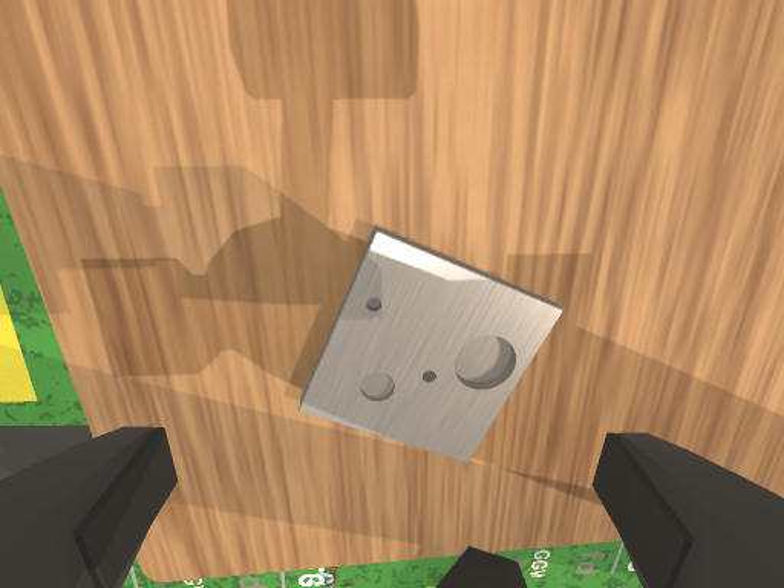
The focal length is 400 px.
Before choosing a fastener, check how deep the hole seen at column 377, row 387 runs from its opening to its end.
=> Roughly 3 mm.
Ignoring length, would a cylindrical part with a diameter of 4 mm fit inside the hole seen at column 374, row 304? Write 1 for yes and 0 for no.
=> 1
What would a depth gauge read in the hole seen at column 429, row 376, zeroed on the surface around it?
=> Roughly 6 mm.
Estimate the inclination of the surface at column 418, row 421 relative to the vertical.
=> Roughly 90 degrees.
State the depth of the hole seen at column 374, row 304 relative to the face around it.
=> Roughly 4 mm.
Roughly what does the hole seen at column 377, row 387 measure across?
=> Roughly 15 mm.
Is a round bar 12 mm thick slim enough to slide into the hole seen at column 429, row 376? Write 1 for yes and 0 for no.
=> 0
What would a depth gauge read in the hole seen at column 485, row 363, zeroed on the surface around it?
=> Roughly 6 mm.
